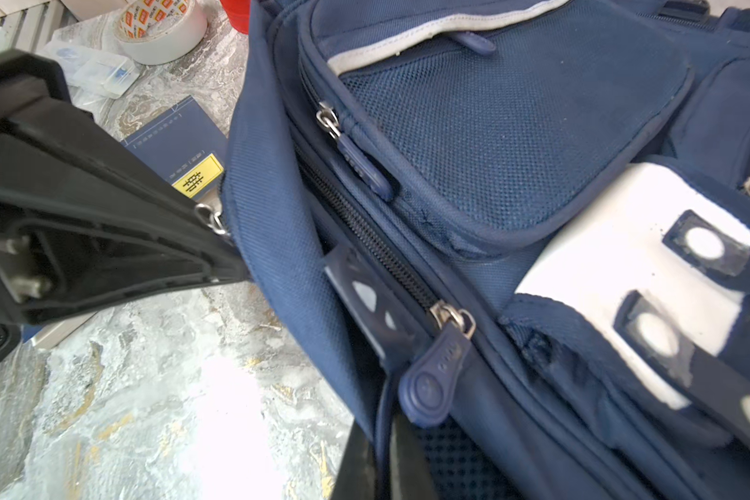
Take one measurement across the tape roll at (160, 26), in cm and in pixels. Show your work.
True size ≈ 8.9 cm
Edges: (121, 47), (200, 6)
Apparent size = √((200 − 121)² + (47 − 6)²) = 89 px
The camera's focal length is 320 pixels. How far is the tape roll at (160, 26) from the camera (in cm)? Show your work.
Distance = focal length × true size ÷ apparent size = 320 × 8.9 ÷ 89 = 32.0 cm
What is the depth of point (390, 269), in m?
0.110
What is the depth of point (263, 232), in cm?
9.6
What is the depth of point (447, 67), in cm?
14.8
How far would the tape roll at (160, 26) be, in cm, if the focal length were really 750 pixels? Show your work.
Distance = focal length × true size ÷ apparent size = 750 × 8.9 ÷ 89 = 75.0 cm
